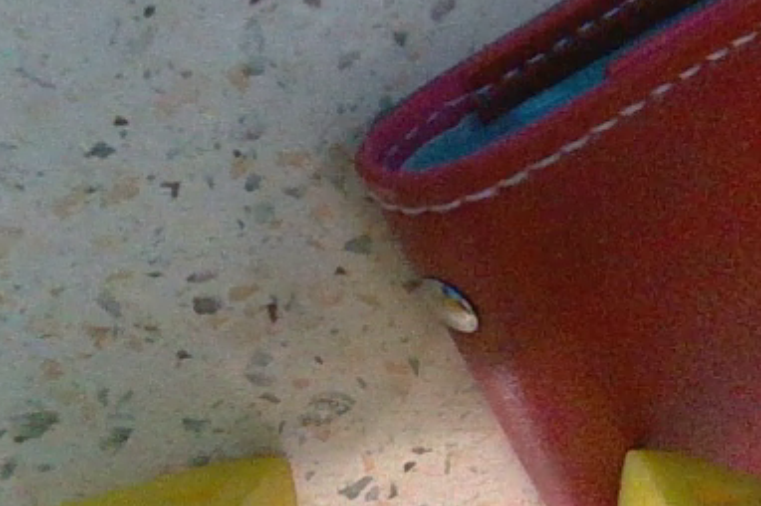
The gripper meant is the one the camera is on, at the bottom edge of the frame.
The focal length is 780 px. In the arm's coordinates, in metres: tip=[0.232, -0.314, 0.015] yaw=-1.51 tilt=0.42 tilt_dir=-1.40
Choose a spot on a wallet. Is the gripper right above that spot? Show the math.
Wallet: pixel (736, 214)
Where the gripper would land: (434, 455)
Error right in the picture ≈ 0.026 m
Error up in the picture ≈ 0.036 m
Picture right, in the arm's axes = (cos(yaw), sin(yaw)) = (cos(-1.51), sin(-1.51)) = (0.061, -0.998)
Picture up, in the arm's axes = (-sin(yaw), cos(yaw)) = (0.998, 0.061)
Move = error right · picture right + error up · picture up = 0.026 · (0.061, -0.998) + 0.036 · (0.998, 0.061) = (0.038, -0.024) m
New position = tip + move = (0.232, -0.314) + (0.038, -0.024) = (0.270, -0.338) m
Distance to move = √(0.038² + (-0.024)²) = 0.045 m
Lined up (within 0.02 m)? 0.045 ≥ 0.02, so no
